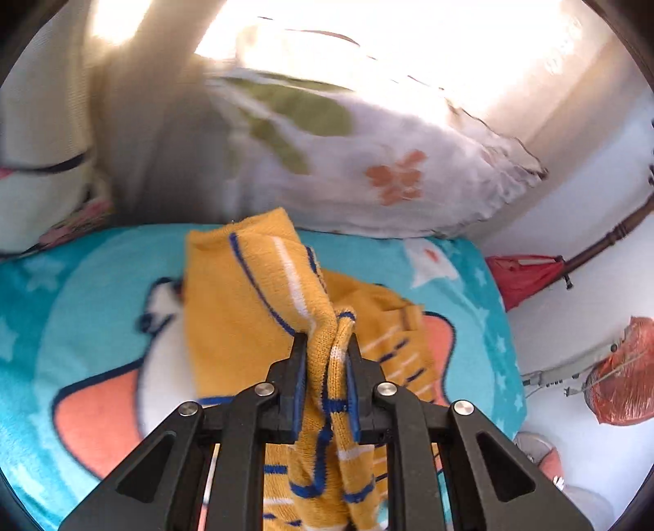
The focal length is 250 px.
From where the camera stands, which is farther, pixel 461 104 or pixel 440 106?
pixel 461 104

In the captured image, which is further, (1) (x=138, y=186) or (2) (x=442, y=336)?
(2) (x=442, y=336)

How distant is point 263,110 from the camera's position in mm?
136

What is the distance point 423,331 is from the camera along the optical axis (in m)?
0.299

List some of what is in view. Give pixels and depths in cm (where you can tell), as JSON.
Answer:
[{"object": "yellow striped sweater", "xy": [245, 310]}, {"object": "leaf-print pillow", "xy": [368, 172], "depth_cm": 21.0}, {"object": "turquoise star blanket", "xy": [82, 294]}]

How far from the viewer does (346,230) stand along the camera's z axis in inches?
12.72

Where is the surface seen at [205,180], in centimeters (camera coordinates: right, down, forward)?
(-12.8, -10.1, 23.4)

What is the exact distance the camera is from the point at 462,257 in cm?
50.1

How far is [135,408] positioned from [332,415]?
18.2 cm

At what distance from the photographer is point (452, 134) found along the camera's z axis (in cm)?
20.2

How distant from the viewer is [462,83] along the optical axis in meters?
0.185

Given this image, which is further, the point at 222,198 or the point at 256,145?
the point at 222,198

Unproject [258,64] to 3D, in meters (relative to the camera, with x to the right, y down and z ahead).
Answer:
(-0.040, -0.126, 0.108)

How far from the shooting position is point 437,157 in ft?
0.698

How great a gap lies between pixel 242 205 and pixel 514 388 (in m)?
0.627

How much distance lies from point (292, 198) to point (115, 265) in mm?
194

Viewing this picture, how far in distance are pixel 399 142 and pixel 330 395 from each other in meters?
0.194

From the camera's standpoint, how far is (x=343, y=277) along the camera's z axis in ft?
0.936
